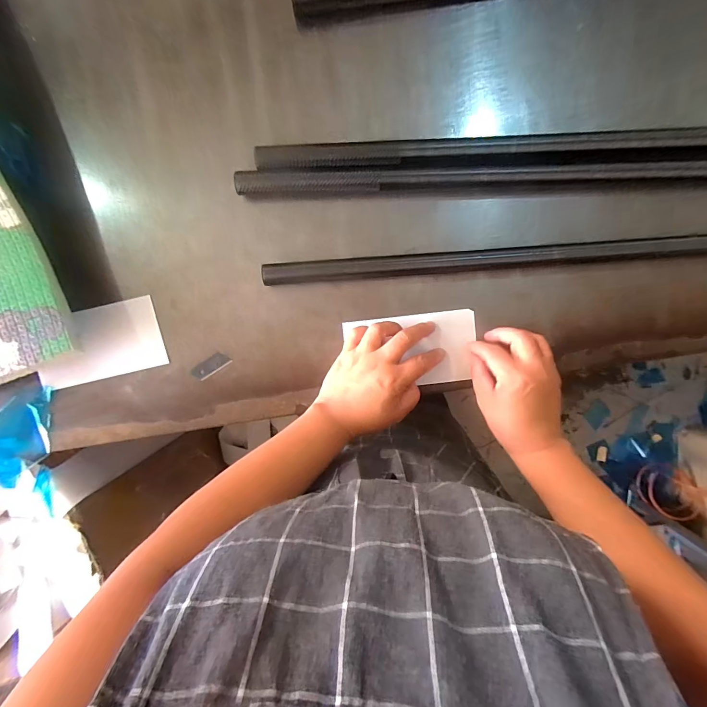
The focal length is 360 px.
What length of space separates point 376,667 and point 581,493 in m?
0.259

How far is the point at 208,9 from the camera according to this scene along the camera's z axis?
0.375m

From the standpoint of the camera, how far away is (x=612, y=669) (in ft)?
0.478

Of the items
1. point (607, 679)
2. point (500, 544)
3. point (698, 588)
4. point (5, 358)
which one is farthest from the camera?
point (5, 358)

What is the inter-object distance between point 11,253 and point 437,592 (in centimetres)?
47.8

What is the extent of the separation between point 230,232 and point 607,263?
0.428 meters

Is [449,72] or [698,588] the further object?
[449,72]

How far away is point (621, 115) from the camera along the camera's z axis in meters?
0.385

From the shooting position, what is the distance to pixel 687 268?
411mm

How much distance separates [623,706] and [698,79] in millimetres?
561

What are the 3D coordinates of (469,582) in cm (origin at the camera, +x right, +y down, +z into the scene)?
(5.8, 11.4, 18.0)

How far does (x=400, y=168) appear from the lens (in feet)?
1.242

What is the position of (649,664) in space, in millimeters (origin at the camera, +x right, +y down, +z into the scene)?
(122, 128, 149)

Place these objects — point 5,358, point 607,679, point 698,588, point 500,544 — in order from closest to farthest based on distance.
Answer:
point 607,679 < point 500,544 < point 698,588 < point 5,358

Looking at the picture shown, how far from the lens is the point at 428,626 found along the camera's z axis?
0.157m

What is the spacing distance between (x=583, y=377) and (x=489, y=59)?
3.497 feet

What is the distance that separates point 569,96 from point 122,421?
0.623m

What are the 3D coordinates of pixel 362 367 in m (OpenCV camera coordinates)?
(0.010, 0.014, 0.381)

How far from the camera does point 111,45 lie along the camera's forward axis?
0.382 metres

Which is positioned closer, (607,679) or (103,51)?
(607,679)

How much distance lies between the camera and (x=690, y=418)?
1.199 m

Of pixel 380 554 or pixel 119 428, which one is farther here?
pixel 119 428

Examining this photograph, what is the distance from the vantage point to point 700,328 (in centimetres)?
41.1
